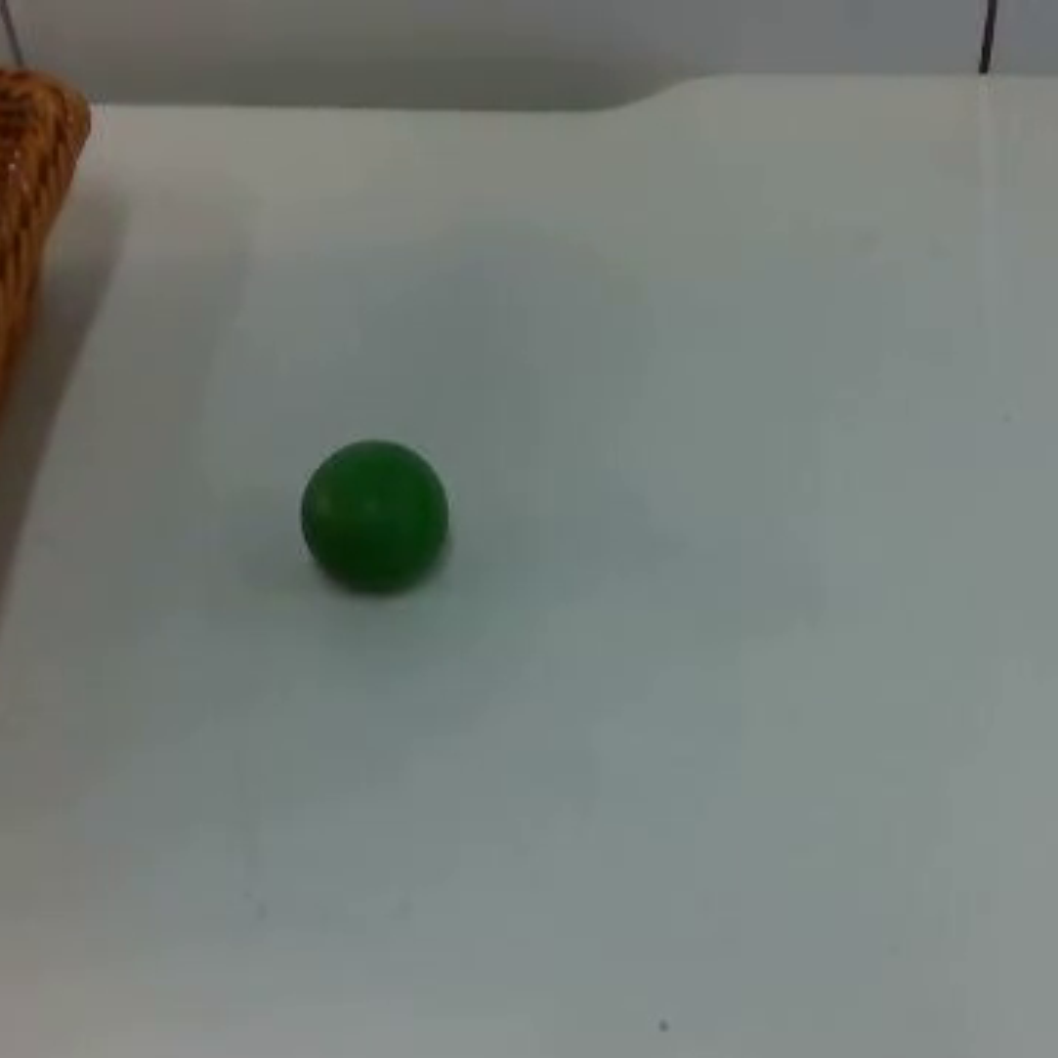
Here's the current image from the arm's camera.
Q1. What would you say the width of the green ball is? In cm, please. Leave out the unit.
A1. 4.3

Q2. i need the depth for the green ball
In cm, please. Leave out the unit.
A2. 52.5

